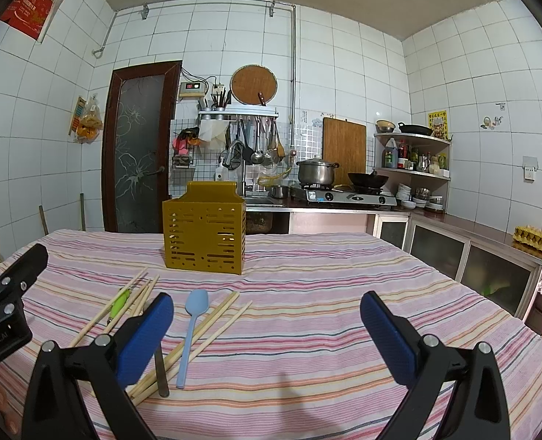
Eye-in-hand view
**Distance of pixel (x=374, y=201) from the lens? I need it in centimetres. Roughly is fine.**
141 cm

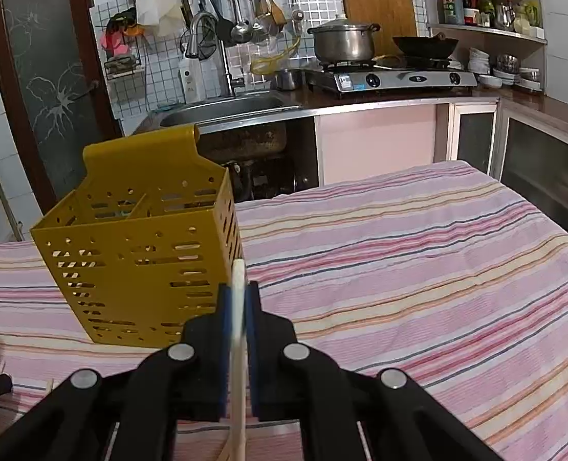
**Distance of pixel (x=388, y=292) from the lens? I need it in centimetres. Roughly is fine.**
28 cm

